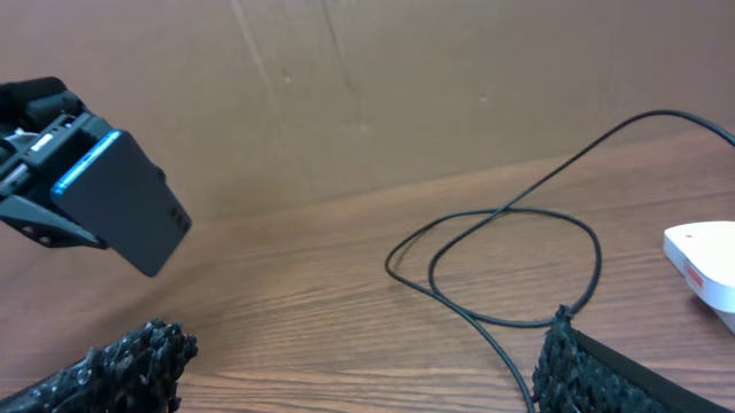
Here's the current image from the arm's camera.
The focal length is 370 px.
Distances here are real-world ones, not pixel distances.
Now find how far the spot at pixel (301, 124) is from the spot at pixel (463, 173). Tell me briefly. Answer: Best guess: 28.6 centimeters.
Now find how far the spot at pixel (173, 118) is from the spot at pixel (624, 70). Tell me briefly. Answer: Best guess: 73.4 centimeters.
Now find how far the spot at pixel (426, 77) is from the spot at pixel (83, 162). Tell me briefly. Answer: Best guess: 44.6 centimeters.
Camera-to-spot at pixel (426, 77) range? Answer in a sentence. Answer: That's 56.2 centimeters.
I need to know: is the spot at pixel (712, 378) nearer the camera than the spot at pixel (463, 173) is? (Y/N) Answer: Y
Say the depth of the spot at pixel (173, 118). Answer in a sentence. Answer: It's about 69.2 centimeters away.
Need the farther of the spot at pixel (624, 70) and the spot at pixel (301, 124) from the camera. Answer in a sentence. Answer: My answer is the spot at pixel (301, 124).
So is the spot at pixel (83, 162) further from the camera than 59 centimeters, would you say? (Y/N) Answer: N
